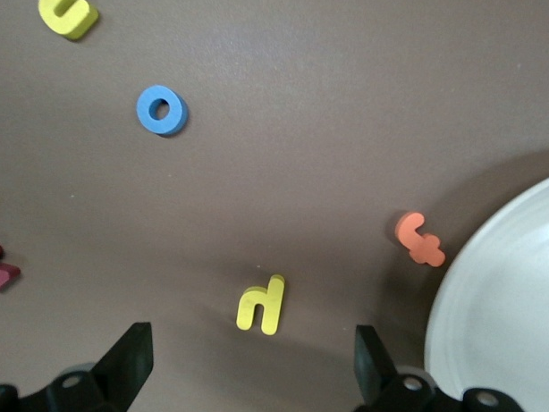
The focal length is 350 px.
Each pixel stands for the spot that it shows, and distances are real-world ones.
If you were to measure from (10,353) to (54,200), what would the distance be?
10.5cm

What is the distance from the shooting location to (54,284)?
0.690ft

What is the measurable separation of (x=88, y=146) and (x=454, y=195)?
204 millimetres

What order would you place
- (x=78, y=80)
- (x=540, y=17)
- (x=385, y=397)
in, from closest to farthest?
(x=385, y=397) < (x=540, y=17) < (x=78, y=80)

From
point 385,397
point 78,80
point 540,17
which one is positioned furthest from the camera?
point 78,80

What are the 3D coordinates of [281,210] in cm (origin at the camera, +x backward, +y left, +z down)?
(-19.2, -0.4, 0.2)

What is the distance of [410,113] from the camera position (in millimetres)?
178

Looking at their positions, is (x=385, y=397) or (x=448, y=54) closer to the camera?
(x=385, y=397)

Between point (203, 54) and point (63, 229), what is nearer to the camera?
point (203, 54)

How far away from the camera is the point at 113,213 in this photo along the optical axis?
0.660 ft

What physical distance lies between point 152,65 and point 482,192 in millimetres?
189

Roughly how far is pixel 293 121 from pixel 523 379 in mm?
190

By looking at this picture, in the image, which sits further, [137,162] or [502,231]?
[137,162]

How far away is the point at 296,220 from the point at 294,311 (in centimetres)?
5.3

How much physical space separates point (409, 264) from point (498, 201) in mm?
57

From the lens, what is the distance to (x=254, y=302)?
0.19m

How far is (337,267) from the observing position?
7.57 inches

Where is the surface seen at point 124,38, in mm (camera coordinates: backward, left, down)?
(-187, 81, -91)

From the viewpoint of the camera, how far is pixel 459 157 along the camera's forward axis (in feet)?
0.58

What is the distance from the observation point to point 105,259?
0.20m

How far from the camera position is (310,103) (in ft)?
0.60

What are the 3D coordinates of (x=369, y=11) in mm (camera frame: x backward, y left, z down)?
(-174, -48, -99)

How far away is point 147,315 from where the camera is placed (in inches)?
8.16
